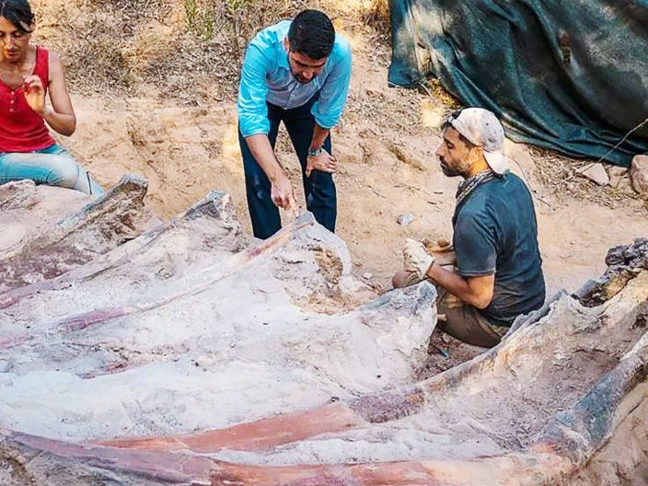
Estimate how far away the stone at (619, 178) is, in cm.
584.2
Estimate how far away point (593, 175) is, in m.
5.836
